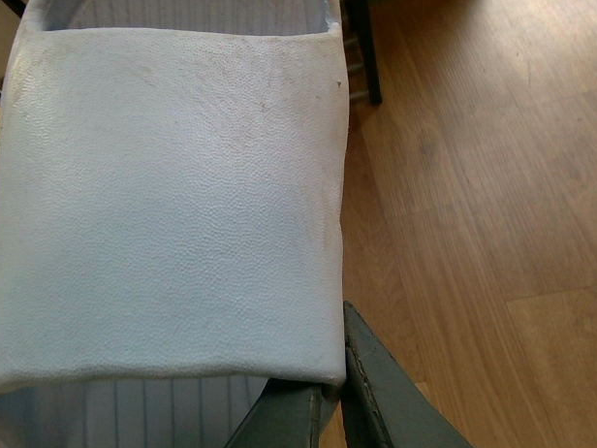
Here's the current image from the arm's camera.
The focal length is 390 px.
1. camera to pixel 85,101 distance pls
0.083 m
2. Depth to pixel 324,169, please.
0.087 m
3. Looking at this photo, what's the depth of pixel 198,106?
0.083 m
